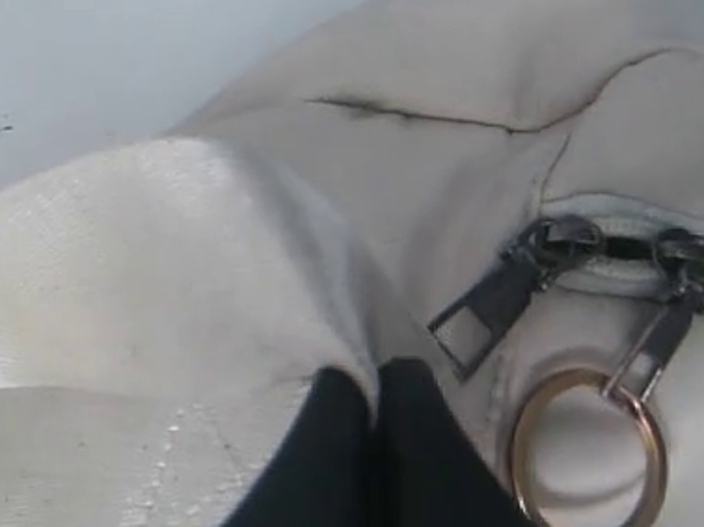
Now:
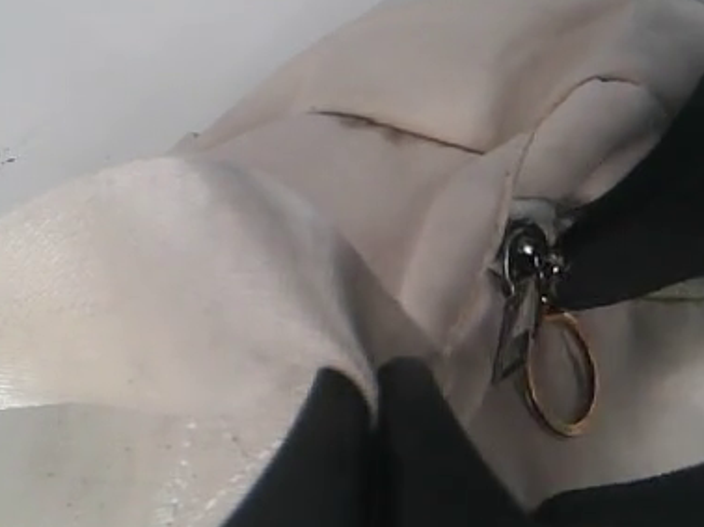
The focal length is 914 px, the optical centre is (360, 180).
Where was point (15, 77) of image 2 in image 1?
[18, 42]
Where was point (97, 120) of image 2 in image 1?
[102, 95]
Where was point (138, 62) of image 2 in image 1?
[149, 39]
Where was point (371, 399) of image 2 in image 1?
on the gripper
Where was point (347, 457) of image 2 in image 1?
on the gripper
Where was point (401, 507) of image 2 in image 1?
on the gripper
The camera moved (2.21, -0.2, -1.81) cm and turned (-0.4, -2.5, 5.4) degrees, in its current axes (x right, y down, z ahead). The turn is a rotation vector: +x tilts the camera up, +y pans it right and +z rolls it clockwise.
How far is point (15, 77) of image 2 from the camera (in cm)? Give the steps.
In image 1: (18, 42)
Lens distortion: small
With the camera's turn undone = (18, 42) rotated by (0.4, 2.5, -5.4) degrees = (51, 68)
Parallax in x = 51 - 15 = 36 px
Pixels from centre = 51 - 360 = -309 px
Depth = (focal length * move right - pixels from centre * move ahead) / parallax = (914 * 2.21 - (-309) * (-1.81)) / 36 = (2019.94 - 559.29) / 36 = 1460.65 / 36 = 40.6 cm
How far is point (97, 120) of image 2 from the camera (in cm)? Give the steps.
In image 1: (102, 95)
Lens distortion: small
With the camera's turn undone = (102, 95) rotated by (0.4, 2.5, -5.4) degrees = (137, 112)
Parallax in x = 137 - 97 = 40 px
Pixels from centre = 137 - 360 = -223 px
Depth = (focal length * move right - pixels from centre * move ahead) / parallax = (914 * 2.21 - (-223) * (-1.81)) / 40 = (2019.94 - 403.63) / 40 = 1616.31 / 40 = 40.4 cm
